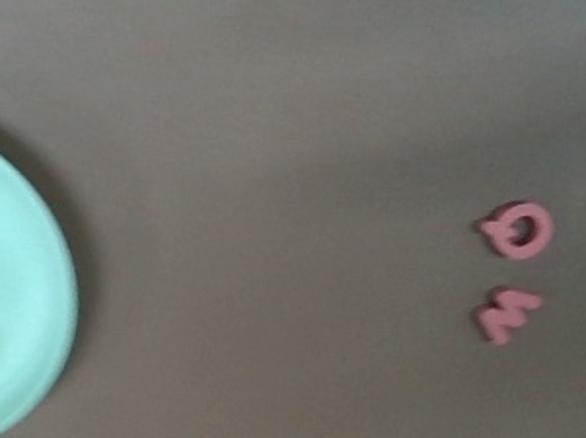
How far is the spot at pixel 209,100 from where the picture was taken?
390mm
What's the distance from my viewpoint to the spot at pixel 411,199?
426mm
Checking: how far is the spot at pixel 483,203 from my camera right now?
434mm
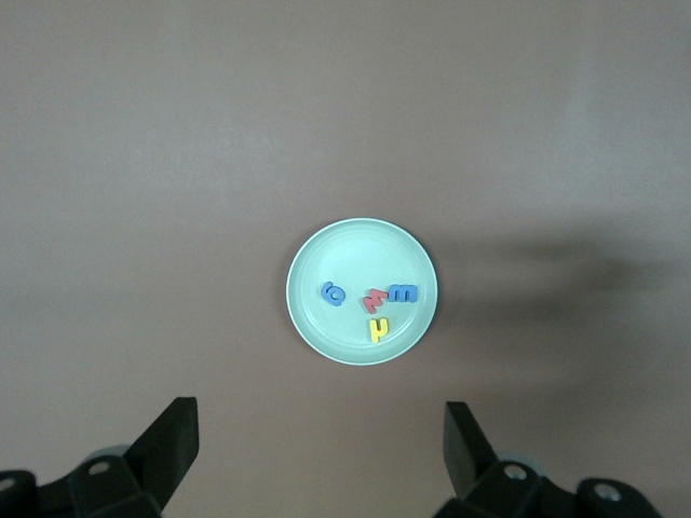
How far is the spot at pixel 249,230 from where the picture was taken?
565mm
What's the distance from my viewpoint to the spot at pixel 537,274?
576mm
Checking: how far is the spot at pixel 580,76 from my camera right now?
536mm
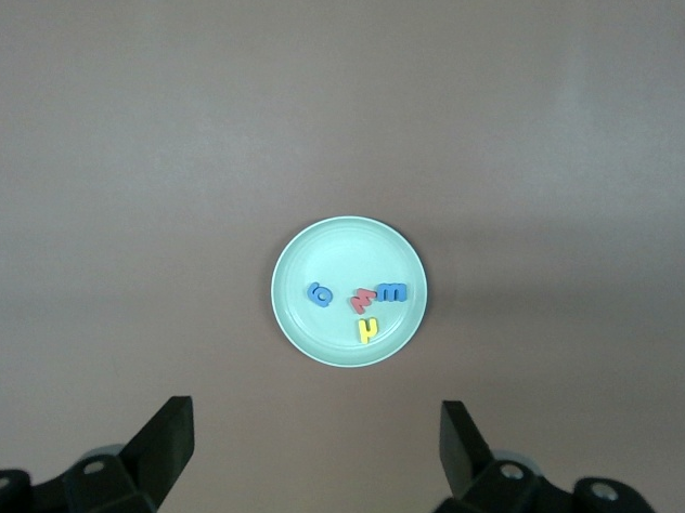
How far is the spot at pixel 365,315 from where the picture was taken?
563mm
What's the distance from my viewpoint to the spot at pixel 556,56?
516mm
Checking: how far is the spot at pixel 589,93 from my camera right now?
522mm
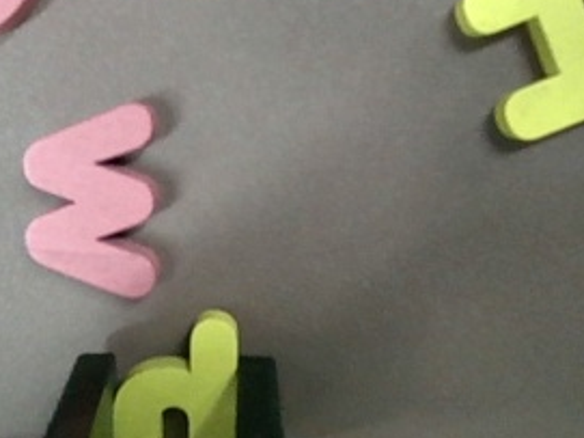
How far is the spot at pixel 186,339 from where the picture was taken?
164mm
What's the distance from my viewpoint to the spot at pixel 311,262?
162mm
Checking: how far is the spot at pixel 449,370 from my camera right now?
166mm
